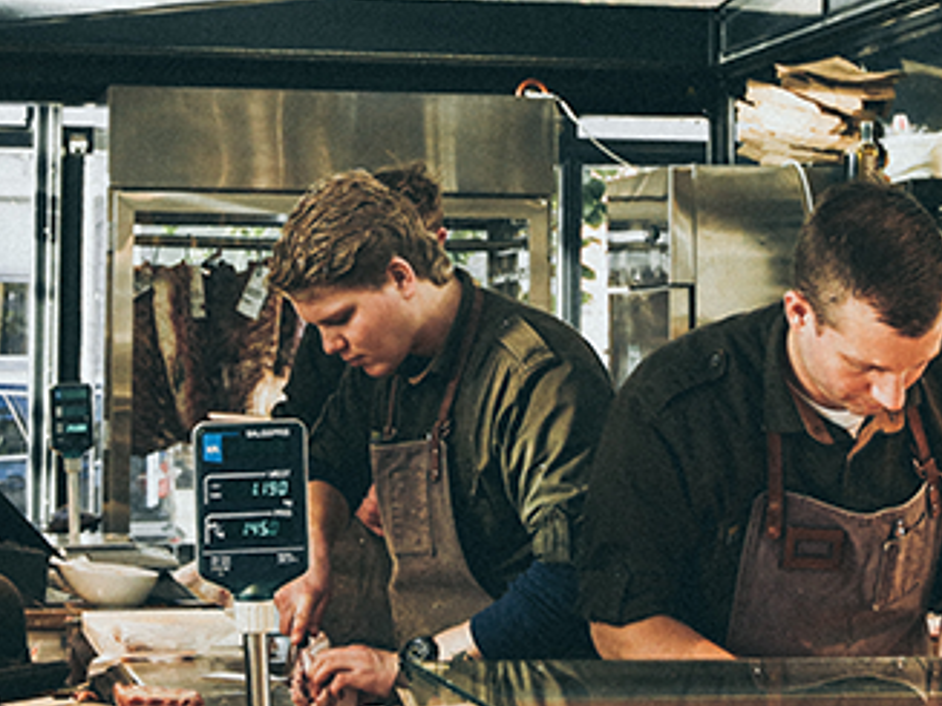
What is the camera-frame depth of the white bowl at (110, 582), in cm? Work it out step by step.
Opposite edges: (50, 561), (158, 579)
True size parallel to the image plane ≈ 28.1 cm
Apparent size = √((158 - 50)² + (579 - 561)²) = 109 px
Focal length ≈ 1650 px
Depth = focal length × true size / apparent size = 1650 × 28.1 / 109 = 425.4 cm
